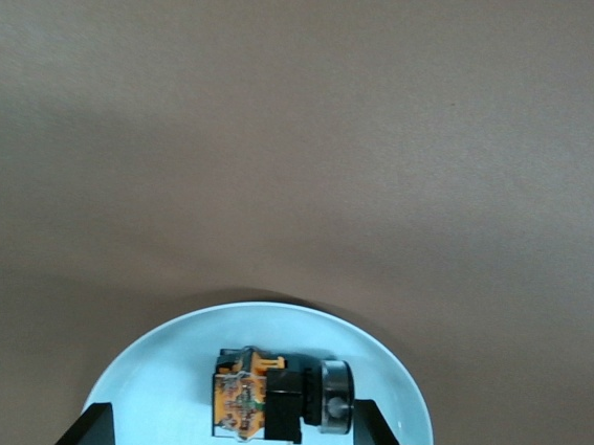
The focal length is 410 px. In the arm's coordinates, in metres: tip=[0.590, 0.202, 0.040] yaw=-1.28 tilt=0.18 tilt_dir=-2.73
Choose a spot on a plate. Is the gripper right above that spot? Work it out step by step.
Plate: at (154, 397)
Spot straight below the gripper: (238, 376)
Gap right in the image ≈ -0.046 m
Gap up in the image ≈ -0.026 m
Image right, in the arm's axes = (cos(yaw), sin(yaw)) = (cos(-1.28), sin(-1.28)) = (0.287, -0.958)
Image up, in the arm's axes = (-sin(yaw), cos(yaw)) = (0.958, 0.287)
Move = gap right * image right + gap up * image up = -0.046 * (0.287, -0.958) + (-0.026) * (0.958, 0.287) = (-0.038, 0.037) m
New position = tip + move = (0.590, 0.202) + (-0.038, 0.037) = (0.552, 0.239) m
Distance to move = sqrt((-0.038)^2 + 0.037^2) = 0.053 m
Lined up (within 0.02 m)? 0.053 >= 0.02, so no
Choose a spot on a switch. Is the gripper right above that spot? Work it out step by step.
Switch: at (281, 403)
Spot straight below the gripper: (238, 376)
Gap right in the image ≈ 0.019 m
Gap up in the image ≈ -0.013 m
Image right, in the arm's axes = (cos(yaw), sin(yaw)) = (cos(-1.28), sin(-1.28)) = (0.287, -0.958)
Image up, in the arm's axes = (-sin(yaw), cos(yaw)) = (0.958, 0.287)
Move = gap right * image right + gap up * image up = 0.019 * (0.287, -0.958) + (-0.013) * (0.958, 0.287) = (-0.007, -0.022) m
New position = tip + move = (0.590, 0.202) + (-0.007, -0.022) = (0.583, 0.180) m
Distance to move = sqrt((-0.007)^2 + (-0.022)^2) = 0.023 m
Lined up (within 0.02 m)? 0.023 >= 0.02, so no
